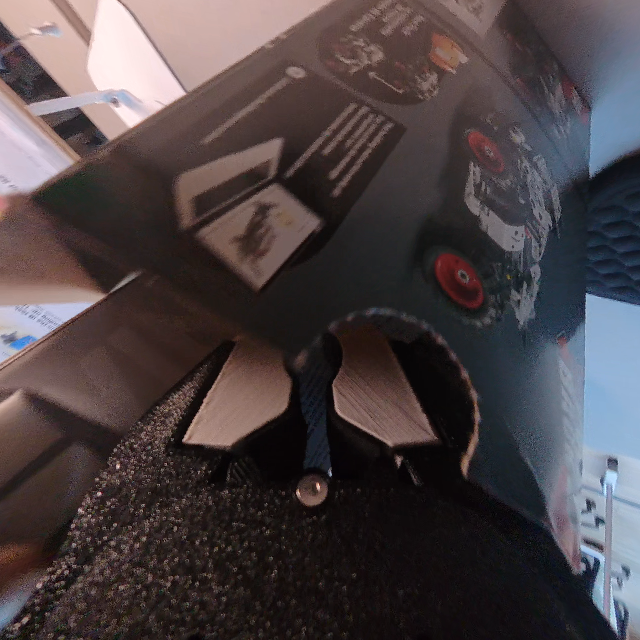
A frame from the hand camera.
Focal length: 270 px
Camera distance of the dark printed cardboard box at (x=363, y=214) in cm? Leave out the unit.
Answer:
7.9
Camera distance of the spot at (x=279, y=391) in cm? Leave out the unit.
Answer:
7.8
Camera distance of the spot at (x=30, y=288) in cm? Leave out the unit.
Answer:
8.5
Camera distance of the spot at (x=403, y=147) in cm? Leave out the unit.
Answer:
9.1
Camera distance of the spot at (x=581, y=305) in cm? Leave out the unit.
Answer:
13.0
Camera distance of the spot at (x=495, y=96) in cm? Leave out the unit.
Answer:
12.2
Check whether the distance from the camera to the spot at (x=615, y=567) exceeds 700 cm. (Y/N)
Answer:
N.
